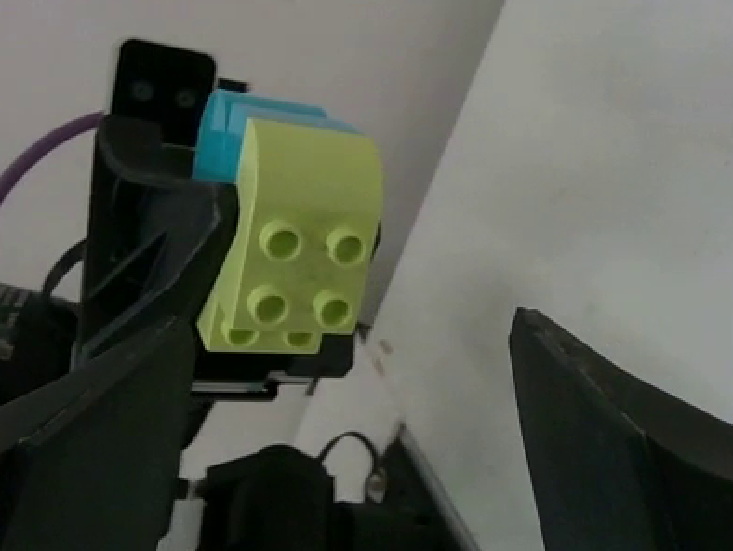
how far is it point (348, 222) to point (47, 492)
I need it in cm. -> About 10.1 cm
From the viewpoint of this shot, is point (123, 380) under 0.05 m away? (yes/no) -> No
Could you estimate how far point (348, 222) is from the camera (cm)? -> About 17.4 cm
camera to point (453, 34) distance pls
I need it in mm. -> About 692 mm
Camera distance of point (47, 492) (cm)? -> About 8.5 cm
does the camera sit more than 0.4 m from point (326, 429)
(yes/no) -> Yes
